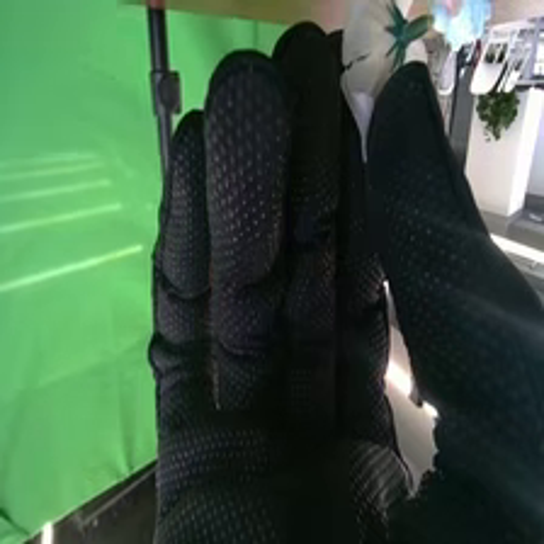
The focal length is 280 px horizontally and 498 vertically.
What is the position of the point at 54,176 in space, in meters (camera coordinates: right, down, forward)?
(-0.727, -0.175, 0.897)

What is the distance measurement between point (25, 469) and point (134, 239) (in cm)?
59.0

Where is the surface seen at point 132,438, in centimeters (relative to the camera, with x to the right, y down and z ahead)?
(-63.5, 42.2, 121.6)

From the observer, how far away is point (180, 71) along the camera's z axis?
1.080 meters

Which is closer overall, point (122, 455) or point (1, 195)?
point (1, 195)

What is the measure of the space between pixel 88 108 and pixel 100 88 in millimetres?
55

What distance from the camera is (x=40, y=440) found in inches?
38.94

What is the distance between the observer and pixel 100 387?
109.4cm

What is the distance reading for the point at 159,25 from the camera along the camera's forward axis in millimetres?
340

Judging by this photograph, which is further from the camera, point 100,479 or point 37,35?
point 100,479

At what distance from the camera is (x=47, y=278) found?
92.6 centimetres

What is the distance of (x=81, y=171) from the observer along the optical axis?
0.938 metres

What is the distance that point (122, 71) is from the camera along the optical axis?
3.155 ft

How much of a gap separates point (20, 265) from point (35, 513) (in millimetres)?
546

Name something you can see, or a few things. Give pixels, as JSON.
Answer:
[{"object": "pale-blue flower", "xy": [465, 18]}]

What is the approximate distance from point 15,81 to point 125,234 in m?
0.393

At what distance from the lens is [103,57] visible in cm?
92.1
